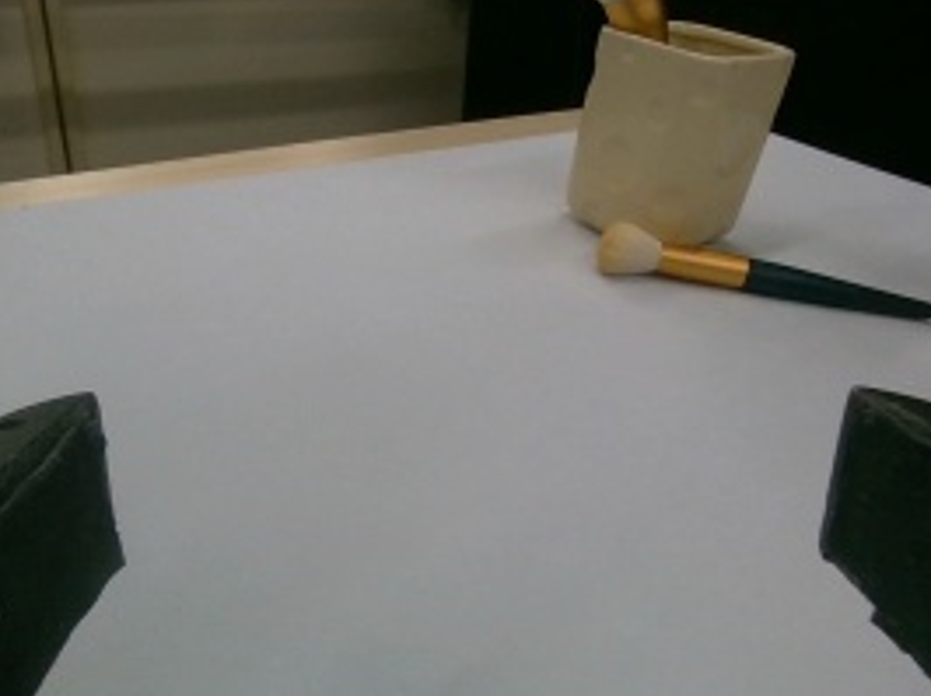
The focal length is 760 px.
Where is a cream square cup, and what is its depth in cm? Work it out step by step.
Pixel: (684, 96)
Edge pixels: (582, 111), (759, 153)
Span in pixels = √((759 − 582)² + (153 − 111)²) = 182 px
Real span ≈ 9.6 cm
Depth = focal length × real span ÷ span in pixels = 760 × 9.6 ÷ 182 = 40.1 cm
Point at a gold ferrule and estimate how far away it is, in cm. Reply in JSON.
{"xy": [694, 264], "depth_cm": 39.7}
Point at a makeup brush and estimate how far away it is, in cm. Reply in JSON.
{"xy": [631, 253], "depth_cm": 39.4}
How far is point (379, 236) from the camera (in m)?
0.42
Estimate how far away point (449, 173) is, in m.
0.51
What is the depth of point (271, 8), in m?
1.53
